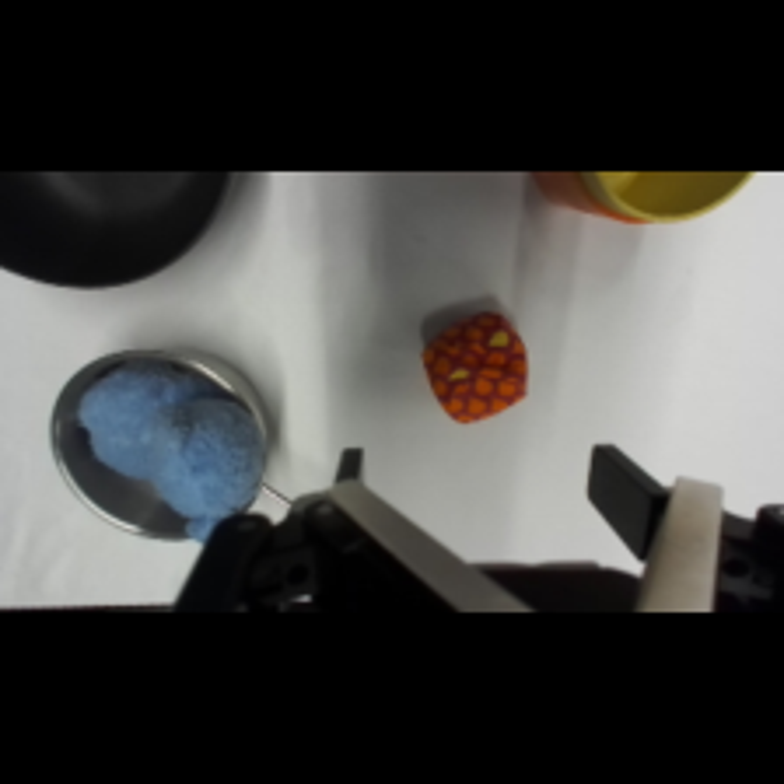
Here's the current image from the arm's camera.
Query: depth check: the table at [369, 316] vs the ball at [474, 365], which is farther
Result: The table sits farther back.
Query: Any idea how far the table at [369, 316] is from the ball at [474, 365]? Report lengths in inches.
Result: Straight line: 3.3 inches.
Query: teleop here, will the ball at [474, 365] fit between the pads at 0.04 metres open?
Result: no
